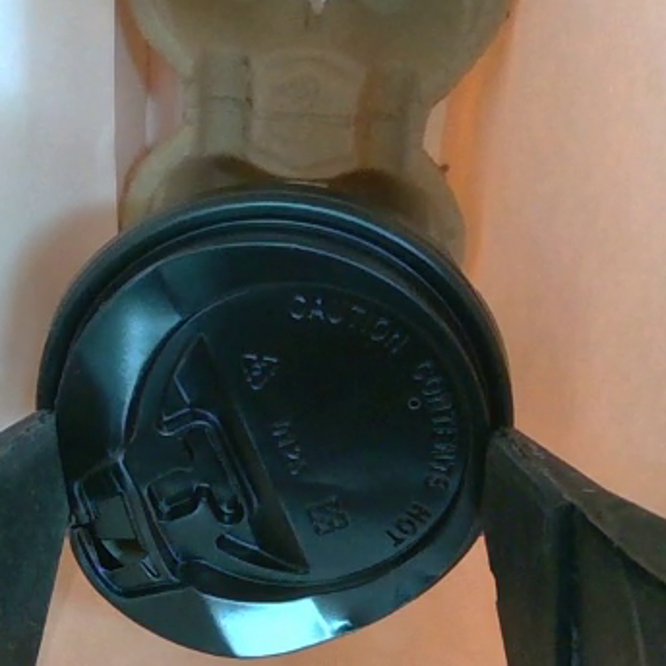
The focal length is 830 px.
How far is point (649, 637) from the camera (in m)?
0.07
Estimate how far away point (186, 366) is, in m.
0.14
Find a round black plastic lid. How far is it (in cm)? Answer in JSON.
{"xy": [272, 390], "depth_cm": 13.7}
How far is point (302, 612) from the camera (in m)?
0.15
